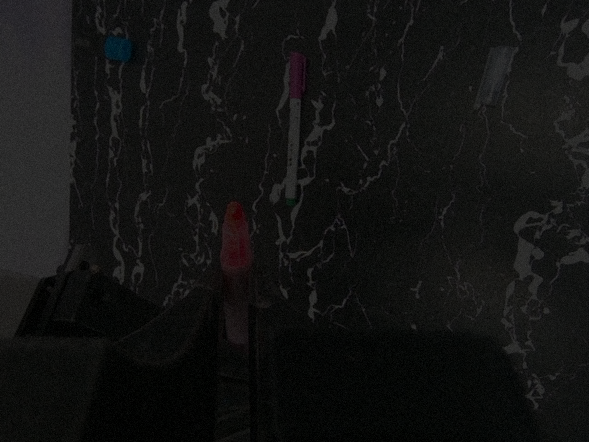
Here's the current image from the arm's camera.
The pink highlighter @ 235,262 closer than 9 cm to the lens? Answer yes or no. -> No
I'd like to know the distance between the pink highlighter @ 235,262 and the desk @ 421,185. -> Around 24.5 cm
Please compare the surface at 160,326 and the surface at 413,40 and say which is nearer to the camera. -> The surface at 160,326
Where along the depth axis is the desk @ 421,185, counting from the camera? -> Around 34.0 cm
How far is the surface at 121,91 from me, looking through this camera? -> Around 49.0 cm
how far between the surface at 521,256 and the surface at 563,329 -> Around 5.9 cm
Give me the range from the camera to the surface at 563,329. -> Around 30.8 cm
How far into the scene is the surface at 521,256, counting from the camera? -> Around 31.4 cm
